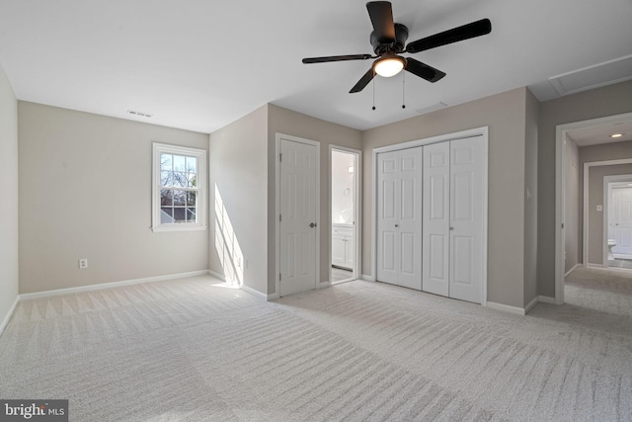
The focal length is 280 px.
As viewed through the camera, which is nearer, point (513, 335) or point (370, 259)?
point (513, 335)

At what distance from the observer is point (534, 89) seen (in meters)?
3.37

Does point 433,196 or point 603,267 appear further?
point 603,267

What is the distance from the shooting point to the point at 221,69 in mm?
2965

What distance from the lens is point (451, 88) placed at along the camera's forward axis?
3.35 m

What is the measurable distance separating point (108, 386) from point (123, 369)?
0.75ft

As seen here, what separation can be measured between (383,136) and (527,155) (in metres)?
2.06

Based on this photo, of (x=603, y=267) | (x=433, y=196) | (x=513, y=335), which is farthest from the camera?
(x=603, y=267)

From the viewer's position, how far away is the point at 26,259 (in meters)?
3.82

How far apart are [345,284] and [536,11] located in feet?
12.9

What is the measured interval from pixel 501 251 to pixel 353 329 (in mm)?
2081

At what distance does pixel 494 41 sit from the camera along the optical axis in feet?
7.97

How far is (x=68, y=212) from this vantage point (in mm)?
4121

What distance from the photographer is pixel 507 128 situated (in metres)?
3.42

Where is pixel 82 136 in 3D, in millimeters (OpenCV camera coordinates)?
(-3477, -1103, 4227)

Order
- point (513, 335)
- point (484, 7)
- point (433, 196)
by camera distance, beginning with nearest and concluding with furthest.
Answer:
point (484, 7) → point (513, 335) → point (433, 196)

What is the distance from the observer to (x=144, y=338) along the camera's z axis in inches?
107

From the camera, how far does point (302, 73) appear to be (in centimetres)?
302

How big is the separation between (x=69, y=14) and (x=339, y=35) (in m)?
2.05

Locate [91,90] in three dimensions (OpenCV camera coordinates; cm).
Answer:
(-275, -147, 347)

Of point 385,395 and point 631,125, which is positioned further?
point 631,125

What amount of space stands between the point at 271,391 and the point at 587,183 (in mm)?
7666

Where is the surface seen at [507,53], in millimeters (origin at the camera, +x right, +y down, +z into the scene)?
(1767, -1452, 2625)
